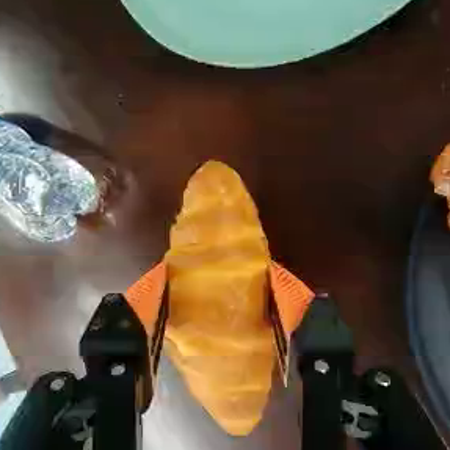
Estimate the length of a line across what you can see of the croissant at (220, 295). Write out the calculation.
Physical size ≈ 13.0 cm
Edge pixels: (220, 163), (220, 425)
Size in pixels = 425 − 163 = 262 px
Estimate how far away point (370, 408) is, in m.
0.116
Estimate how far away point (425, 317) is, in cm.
20.0
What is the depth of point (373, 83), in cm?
21.5
